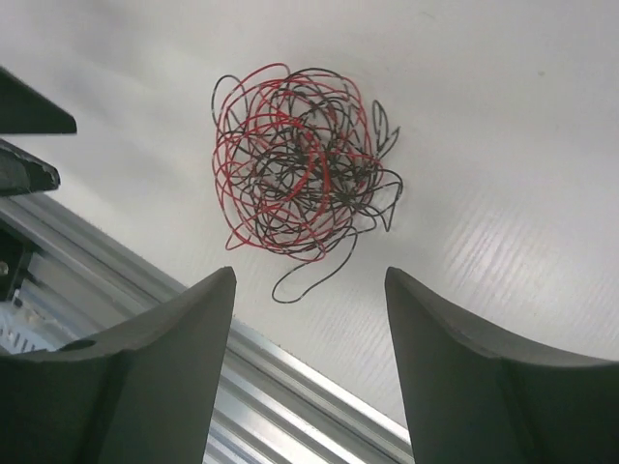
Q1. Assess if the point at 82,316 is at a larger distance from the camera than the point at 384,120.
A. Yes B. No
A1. A

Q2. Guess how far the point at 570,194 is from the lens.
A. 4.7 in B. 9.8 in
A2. B

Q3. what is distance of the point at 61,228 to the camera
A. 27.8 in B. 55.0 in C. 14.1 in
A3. C

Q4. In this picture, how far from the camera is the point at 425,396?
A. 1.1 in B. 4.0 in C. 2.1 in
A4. B

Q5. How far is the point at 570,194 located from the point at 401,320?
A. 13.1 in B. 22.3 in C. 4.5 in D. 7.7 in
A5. D

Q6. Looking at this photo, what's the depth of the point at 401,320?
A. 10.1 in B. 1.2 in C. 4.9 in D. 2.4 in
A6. C

